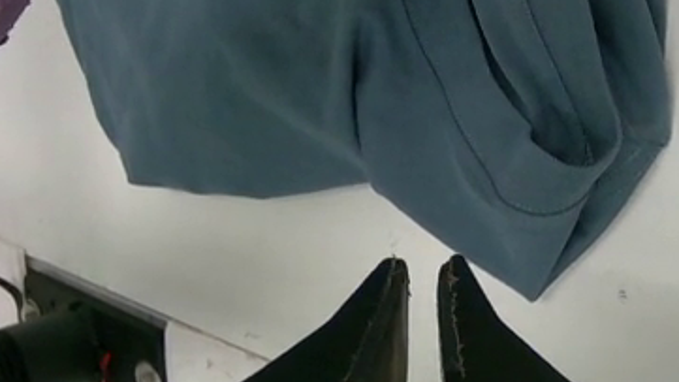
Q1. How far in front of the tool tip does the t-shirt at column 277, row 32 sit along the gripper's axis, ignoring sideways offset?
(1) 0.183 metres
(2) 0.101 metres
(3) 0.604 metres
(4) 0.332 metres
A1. 1

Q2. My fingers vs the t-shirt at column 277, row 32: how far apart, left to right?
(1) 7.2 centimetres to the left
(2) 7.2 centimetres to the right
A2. 1

